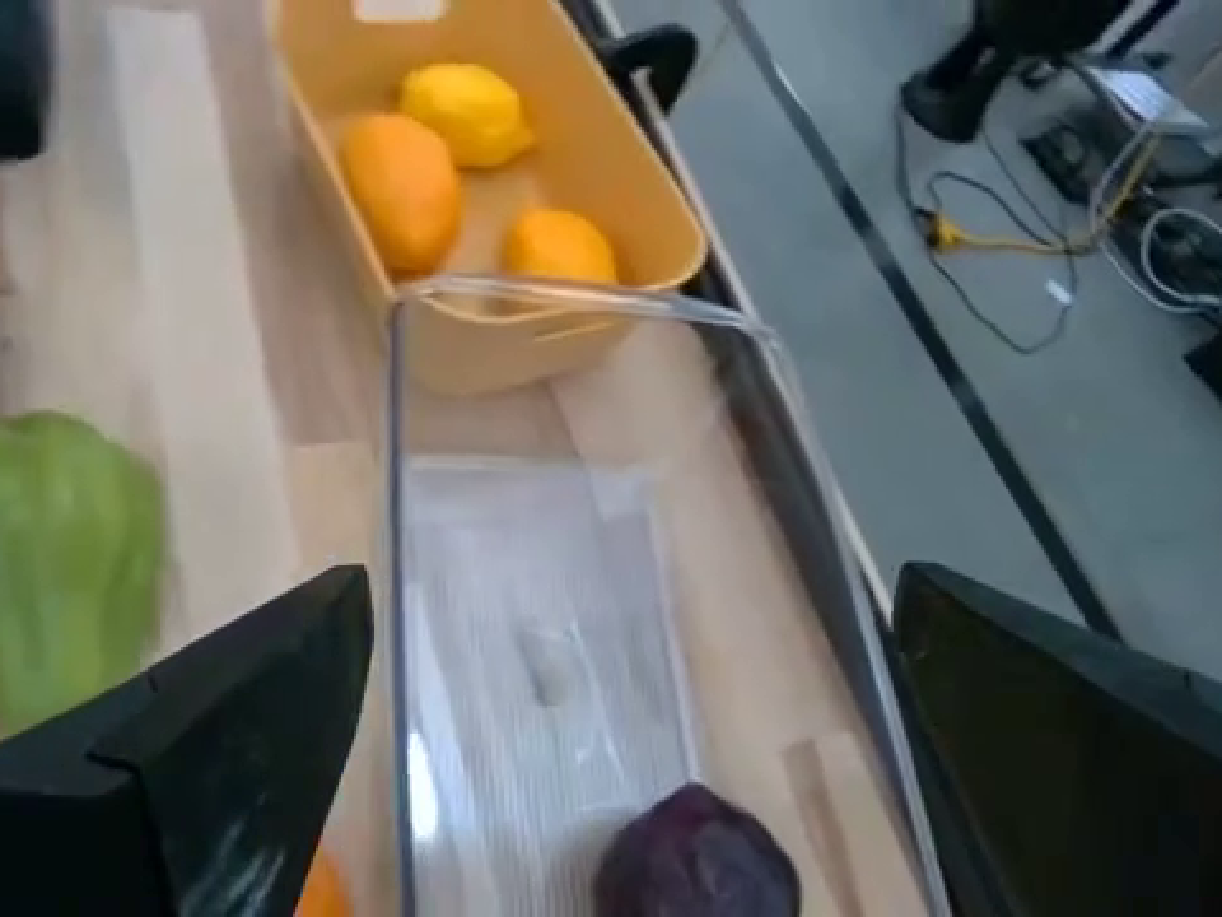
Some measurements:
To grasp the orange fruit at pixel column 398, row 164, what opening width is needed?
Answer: About 0.046 m, judging by the image.
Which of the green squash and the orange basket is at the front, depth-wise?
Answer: The green squash is nearer the lens.
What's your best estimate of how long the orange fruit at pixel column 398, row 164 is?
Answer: 0.074 m.
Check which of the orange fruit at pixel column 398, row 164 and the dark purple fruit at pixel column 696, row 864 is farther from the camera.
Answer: The orange fruit, by depth.
